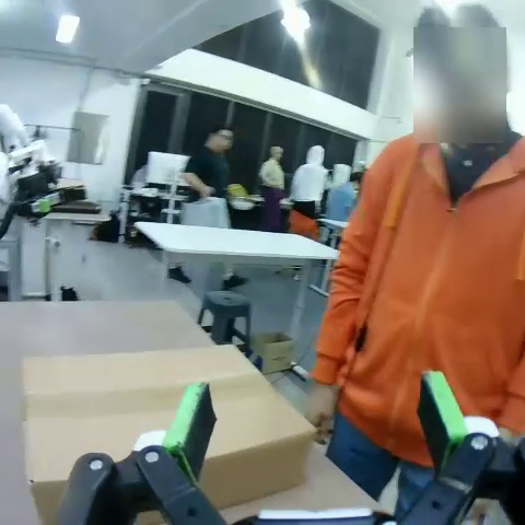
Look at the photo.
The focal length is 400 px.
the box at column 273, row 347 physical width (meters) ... 0.225
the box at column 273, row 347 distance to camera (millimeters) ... 2416
